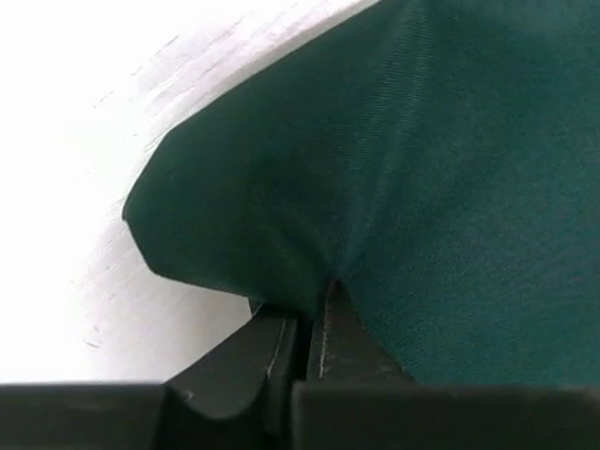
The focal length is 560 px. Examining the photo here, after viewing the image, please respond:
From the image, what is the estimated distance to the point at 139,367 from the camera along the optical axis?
14.8 cm

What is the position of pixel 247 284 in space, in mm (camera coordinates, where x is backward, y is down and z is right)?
(-123, 13, -11)

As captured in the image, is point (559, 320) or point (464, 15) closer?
point (464, 15)

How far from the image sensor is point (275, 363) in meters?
0.09

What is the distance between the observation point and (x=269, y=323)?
10.8 centimetres

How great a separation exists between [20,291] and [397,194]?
0.09m

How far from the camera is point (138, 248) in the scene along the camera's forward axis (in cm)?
13.5

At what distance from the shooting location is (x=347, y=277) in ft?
0.44

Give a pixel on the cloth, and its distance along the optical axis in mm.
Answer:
(530,138), 131 mm

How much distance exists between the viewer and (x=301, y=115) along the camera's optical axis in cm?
11.9

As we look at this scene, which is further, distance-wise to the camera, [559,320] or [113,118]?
[559,320]

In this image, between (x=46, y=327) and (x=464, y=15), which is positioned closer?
(x=464, y=15)

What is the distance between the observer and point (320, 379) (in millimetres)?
80

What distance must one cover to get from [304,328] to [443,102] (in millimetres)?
59

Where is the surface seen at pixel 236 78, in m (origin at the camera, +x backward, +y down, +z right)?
(-0.125, -0.032, -0.014)

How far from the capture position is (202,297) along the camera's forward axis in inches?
5.64

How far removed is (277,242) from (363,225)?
21 mm
